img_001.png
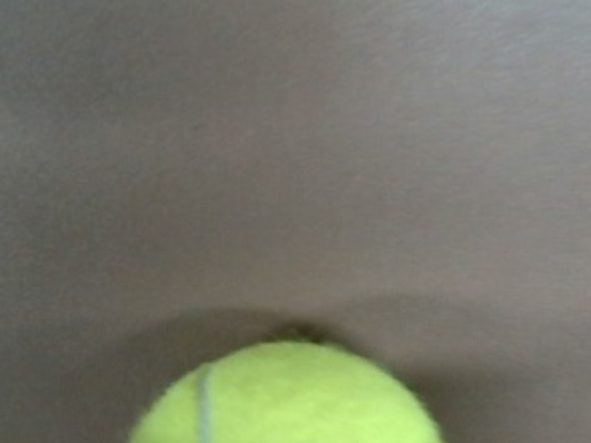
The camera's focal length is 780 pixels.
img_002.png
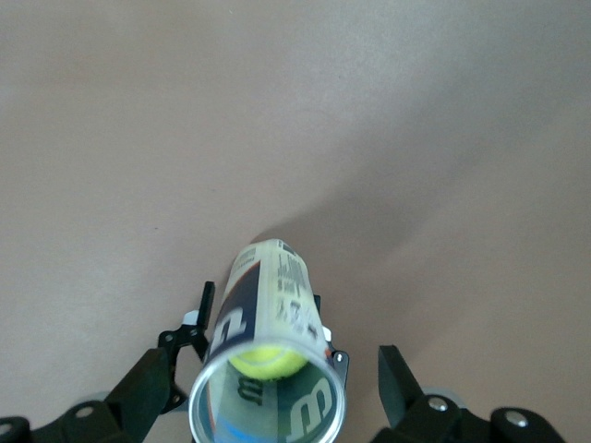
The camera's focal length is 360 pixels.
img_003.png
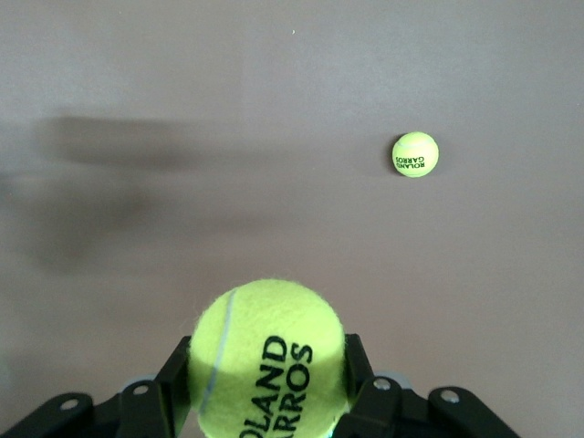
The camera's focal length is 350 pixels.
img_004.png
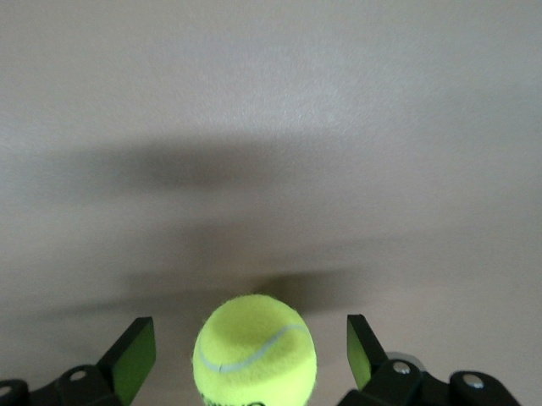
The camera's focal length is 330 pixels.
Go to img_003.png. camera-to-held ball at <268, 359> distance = 4.9 in.
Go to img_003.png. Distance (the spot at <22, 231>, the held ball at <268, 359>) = 27.9 in.
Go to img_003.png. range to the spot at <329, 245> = 24.7 in.
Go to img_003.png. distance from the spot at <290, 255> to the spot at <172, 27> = 16.2 in.
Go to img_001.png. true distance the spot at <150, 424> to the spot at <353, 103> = 2.9 in.
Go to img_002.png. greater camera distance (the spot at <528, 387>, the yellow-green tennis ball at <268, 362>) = The spot at <528, 387>.
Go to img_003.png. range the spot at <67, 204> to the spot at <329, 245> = 18.6 in.
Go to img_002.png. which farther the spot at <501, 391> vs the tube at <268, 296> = The spot at <501, 391>.
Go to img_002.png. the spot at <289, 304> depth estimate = 9.1 in.
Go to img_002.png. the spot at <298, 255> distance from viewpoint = 14.6 in.
